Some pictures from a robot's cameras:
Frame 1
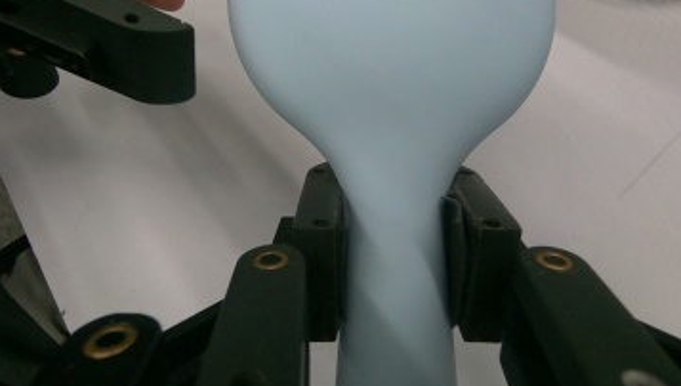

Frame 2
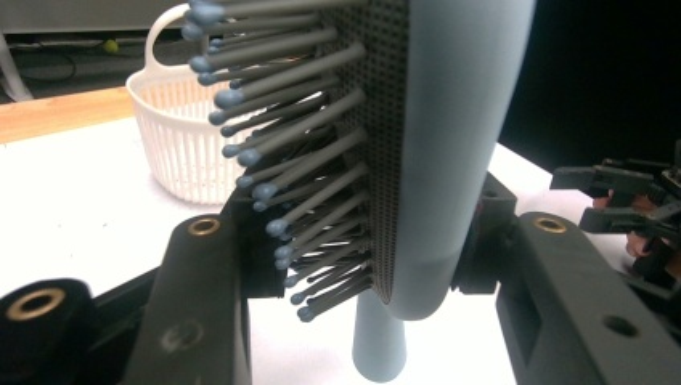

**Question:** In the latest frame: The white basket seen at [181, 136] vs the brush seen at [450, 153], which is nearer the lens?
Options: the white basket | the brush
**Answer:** the brush

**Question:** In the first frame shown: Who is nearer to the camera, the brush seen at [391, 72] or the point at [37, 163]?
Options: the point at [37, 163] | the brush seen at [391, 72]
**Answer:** the brush seen at [391, 72]

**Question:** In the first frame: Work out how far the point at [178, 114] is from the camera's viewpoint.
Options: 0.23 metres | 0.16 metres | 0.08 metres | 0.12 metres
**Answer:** 0.23 metres

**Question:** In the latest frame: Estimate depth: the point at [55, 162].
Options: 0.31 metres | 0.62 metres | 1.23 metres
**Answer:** 0.31 metres

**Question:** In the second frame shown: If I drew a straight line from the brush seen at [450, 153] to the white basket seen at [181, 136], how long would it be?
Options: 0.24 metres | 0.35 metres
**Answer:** 0.24 metres

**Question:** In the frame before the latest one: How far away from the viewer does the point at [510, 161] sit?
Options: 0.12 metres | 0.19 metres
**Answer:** 0.19 metres

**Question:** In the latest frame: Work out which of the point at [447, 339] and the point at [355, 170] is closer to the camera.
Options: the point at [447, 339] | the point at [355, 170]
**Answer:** the point at [355, 170]

